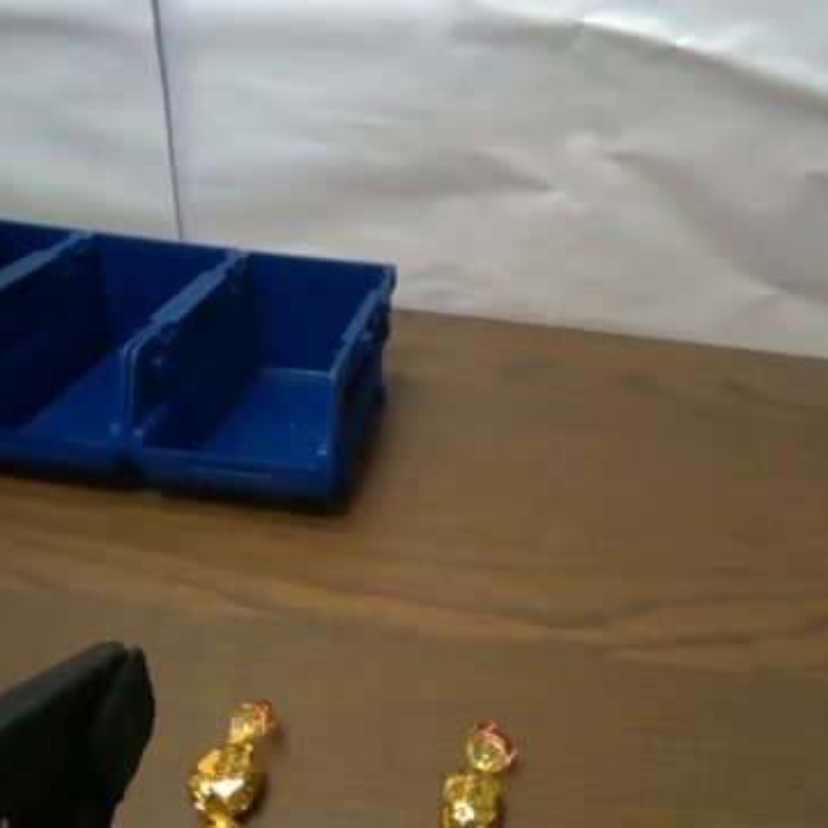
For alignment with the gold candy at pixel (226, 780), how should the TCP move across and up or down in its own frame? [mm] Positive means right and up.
(-94, -146)
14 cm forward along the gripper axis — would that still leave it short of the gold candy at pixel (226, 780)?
No
